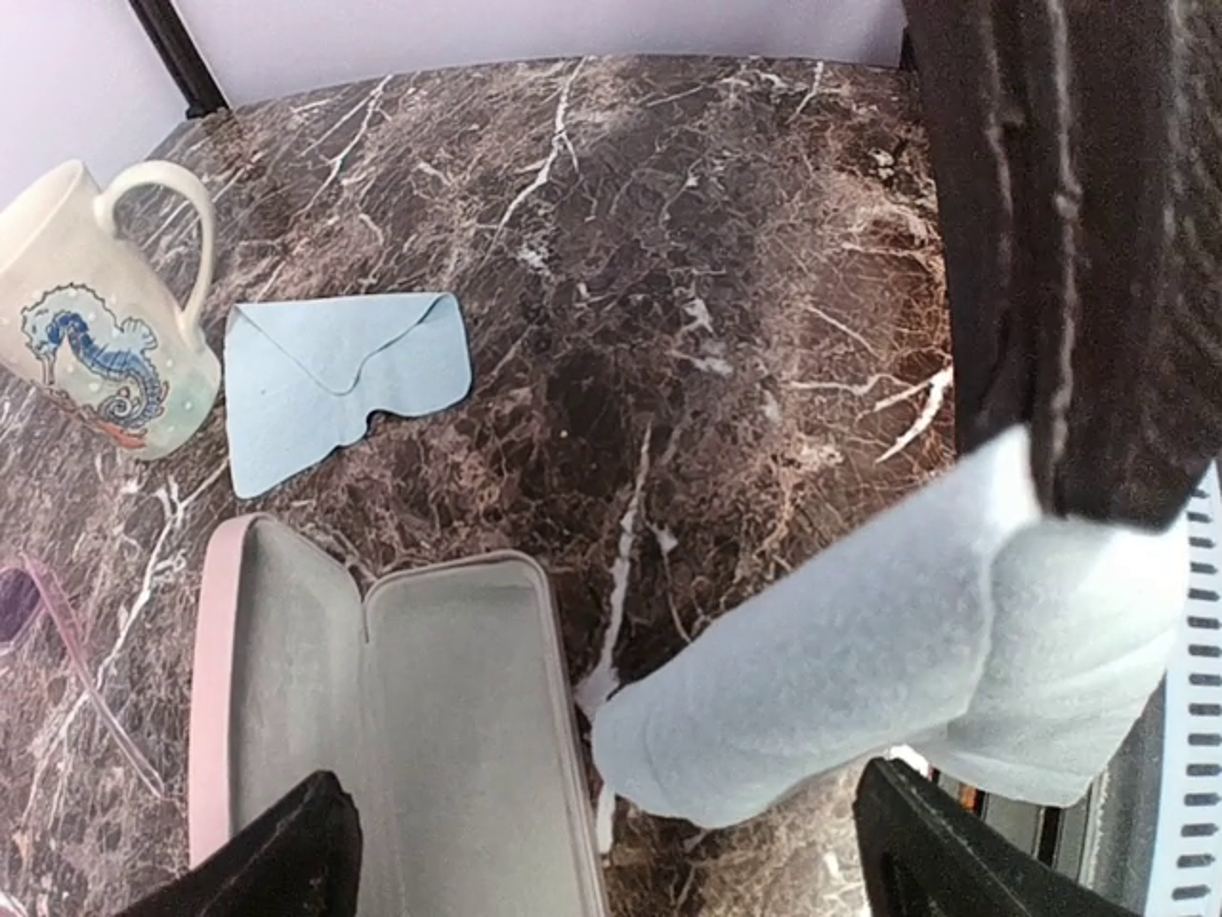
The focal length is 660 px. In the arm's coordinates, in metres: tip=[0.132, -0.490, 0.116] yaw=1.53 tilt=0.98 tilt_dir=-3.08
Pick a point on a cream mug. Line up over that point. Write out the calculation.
Cream mug: at (96, 329)
Where the gripper would land: (659, 815)
Error right in the picture ≈ -0.222 m
Error up in the picture ≈ 0.163 m
Picture right, in the arm's axes = (cos(yaw), sin(yaw)) = (cos(1.53), sin(1.53)) = (0.041, 0.999)
Picture up, in the arm's axes = (-sin(yaw), cos(yaw)) = (-0.999, 0.041)
Move = error right × picture right + error up × picture up = -0.222 × (0.041, 0.999) + 0.163 × (-0.999, 0.041) = (-0.172, -0.215) m
Goal = tip + move = (0.132, -0.490) + (-0.172, -0.215) = (-0.040, -0.705) m
Distance to move = √((-0.172)² + (-0.215)²) = 0.275 m
Already lined up (within 0.02 m)? 0.275 ≥ 0.02, so no
